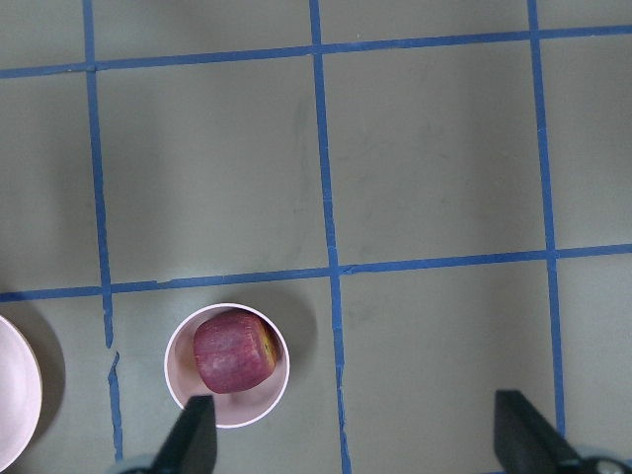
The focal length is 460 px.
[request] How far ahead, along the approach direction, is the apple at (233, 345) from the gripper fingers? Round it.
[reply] 26 cm
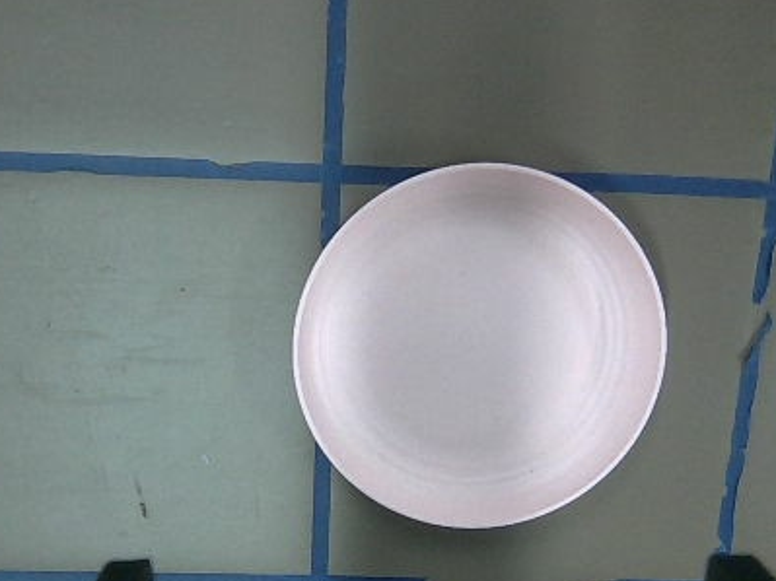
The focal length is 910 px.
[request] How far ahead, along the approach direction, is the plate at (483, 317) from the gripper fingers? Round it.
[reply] 34 cm
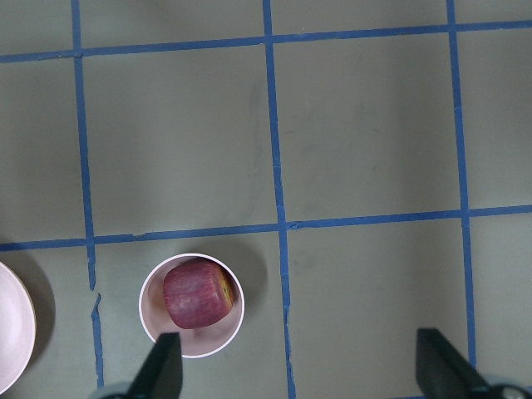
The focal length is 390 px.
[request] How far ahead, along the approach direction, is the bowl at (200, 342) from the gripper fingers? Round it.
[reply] 28 cm
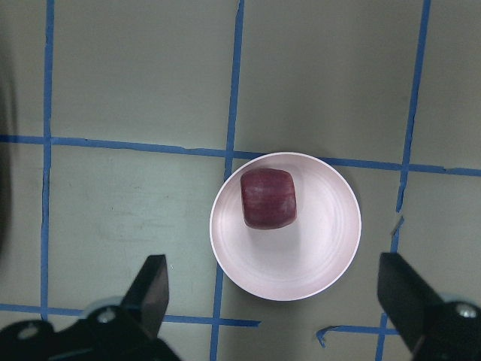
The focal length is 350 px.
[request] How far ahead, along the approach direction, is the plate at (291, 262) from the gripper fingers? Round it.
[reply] 30 cm
